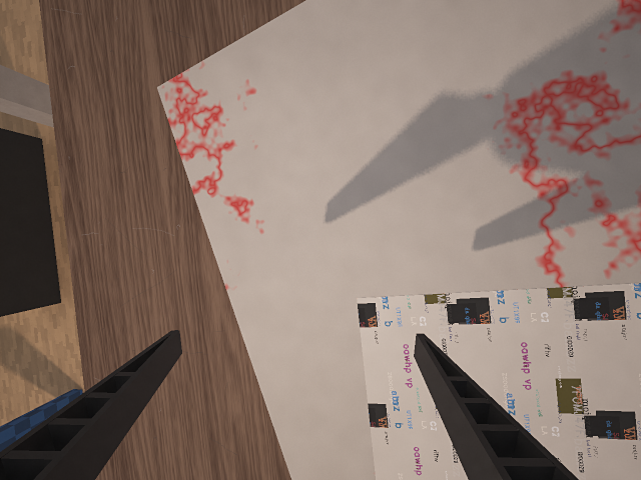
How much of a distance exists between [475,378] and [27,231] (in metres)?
1.640

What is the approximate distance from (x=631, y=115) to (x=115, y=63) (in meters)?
0.371

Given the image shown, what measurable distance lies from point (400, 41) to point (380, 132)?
2.37 inches

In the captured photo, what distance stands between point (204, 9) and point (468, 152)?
0.742 feet

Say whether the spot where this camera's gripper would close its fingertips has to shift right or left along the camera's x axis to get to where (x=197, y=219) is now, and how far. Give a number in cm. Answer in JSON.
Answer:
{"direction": "left", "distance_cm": 8.9}

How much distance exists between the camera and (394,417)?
20.5cm

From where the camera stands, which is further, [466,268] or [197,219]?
[197,219]

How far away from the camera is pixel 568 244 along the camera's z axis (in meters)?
0.177

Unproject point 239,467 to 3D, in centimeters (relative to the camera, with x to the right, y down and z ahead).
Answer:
(-6.5, 18.5, 23.6)

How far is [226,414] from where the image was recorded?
23.7cm

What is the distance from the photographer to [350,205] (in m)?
0.206

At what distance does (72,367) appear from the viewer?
1.287 metres

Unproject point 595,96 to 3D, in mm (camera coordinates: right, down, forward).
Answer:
(161, -84, 171)

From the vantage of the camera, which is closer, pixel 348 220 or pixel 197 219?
pixel 348 220

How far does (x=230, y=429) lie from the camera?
9.33 inches

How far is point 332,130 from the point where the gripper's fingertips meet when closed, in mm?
147

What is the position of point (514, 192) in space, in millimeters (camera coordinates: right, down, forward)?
(121, -30, 182)

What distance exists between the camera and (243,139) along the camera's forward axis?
0.731 ft

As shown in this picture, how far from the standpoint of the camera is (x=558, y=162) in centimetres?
17.6

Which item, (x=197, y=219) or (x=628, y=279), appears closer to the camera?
(x=628, y=279)

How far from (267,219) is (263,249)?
0.076ft

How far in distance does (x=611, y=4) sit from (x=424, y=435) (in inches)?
11.37

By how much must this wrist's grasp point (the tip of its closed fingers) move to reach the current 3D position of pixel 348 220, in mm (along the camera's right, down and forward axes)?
(30, -61, 75)

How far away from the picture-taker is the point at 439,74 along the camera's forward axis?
0.190 metres
